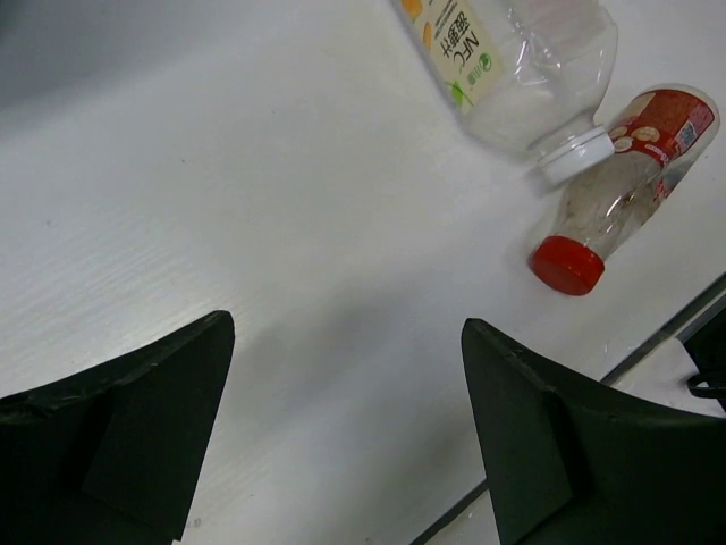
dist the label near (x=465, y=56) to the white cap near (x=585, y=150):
88 mm
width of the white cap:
18 mm
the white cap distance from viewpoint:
249 mm
